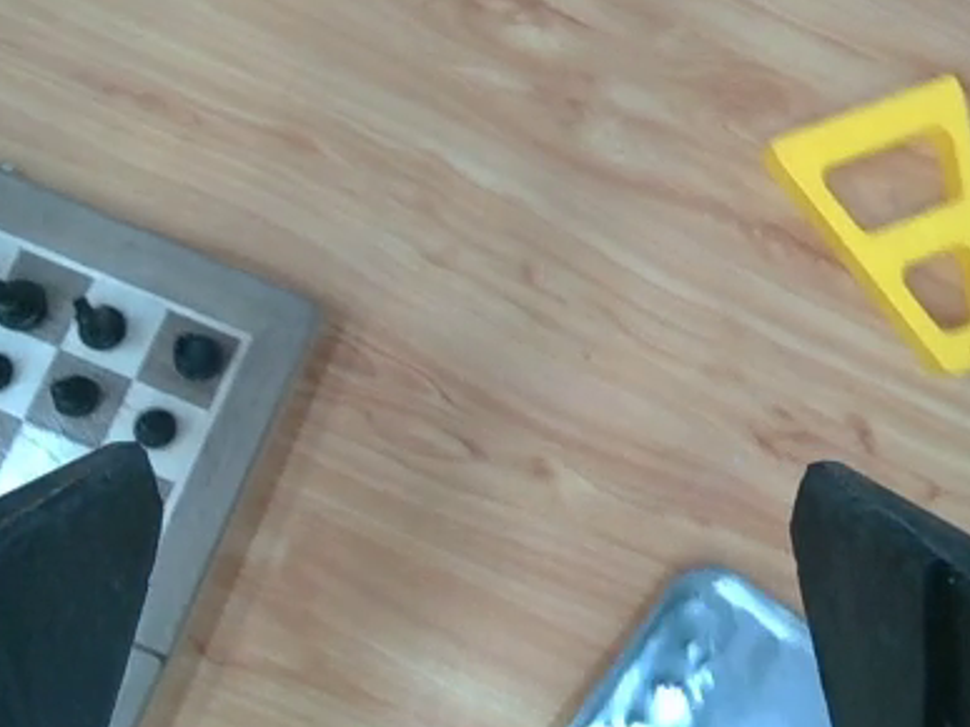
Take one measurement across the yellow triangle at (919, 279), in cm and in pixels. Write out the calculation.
Real size ≈ 12.4 cm
Edge pixels: (858, 108), (954, 375)
Apparent size = √((954 − 858)² + (375 − 108)²) = 284 px
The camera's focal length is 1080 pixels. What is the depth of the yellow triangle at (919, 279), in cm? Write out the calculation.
Distance = focal length × real size ÷ apparent size = 1080 × 12.4 ÷ 284 = 47.2 cm
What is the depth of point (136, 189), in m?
0.447
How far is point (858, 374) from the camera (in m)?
0.469
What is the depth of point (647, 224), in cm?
47.0
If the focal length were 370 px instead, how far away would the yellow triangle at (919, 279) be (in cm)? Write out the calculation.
Distance = focal length × real size ÷ apparent size = 370 × 12.4 ÷ 284 = 16.2 cm
